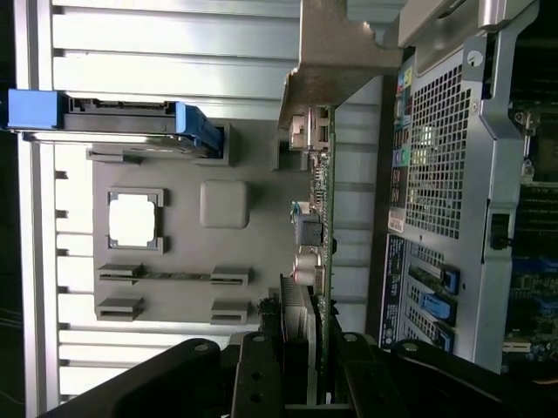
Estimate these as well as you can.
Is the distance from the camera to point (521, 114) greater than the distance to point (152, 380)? yes
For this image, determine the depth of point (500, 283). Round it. 7 in
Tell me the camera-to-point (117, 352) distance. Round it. 14 in
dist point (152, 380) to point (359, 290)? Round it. 12 in
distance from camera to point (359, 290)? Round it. 14 in
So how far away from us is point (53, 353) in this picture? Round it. 14 in
